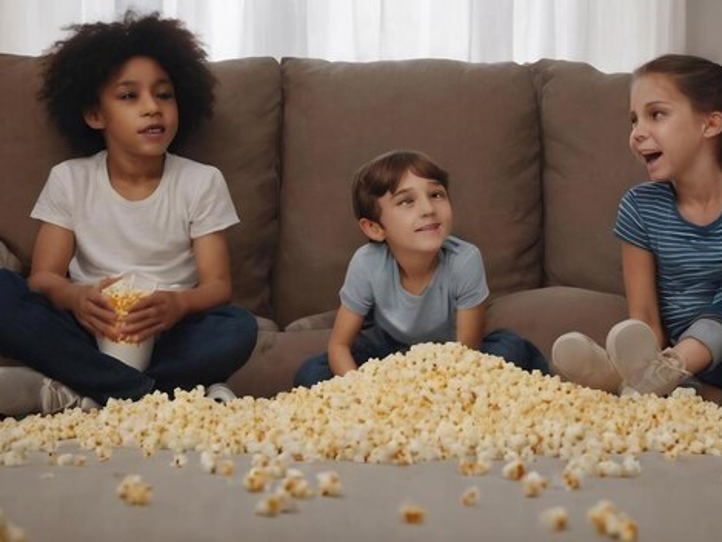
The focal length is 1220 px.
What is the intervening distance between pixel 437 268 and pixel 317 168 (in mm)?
579

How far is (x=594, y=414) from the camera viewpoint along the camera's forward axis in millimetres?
1885

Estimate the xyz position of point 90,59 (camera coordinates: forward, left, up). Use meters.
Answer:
(2.81, 0.62, 0.49)

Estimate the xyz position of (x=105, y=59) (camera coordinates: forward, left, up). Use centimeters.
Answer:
(280, 58, 48)

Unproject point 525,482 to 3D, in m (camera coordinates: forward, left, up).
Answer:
(1.39, -0.19, -0.24)

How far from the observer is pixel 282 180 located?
10.2ft

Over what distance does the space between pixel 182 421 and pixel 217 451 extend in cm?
22

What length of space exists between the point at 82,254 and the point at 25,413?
452 millimetres

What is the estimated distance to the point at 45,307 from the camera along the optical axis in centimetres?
251

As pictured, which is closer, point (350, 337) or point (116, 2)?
point (350, 337)

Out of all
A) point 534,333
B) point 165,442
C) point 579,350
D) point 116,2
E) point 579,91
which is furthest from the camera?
point 116,2

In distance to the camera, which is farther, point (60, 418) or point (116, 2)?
point (116, 2)

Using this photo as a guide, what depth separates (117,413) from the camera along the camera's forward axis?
2048 millimetres

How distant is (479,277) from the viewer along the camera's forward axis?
8.41 ft

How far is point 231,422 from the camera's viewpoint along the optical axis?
187cm

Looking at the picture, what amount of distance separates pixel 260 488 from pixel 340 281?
62.3 inches

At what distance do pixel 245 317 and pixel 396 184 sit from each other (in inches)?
17.0

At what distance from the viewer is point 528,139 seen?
3093mm

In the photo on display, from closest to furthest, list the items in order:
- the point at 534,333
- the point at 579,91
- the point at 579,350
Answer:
the point at 579,350 → the point at 534,333 → the point at 579,91

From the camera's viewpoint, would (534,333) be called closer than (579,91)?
Yes

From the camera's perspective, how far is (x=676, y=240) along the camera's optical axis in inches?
99.8

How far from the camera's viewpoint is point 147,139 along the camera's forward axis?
107 inches

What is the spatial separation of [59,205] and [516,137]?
1132 millimetres
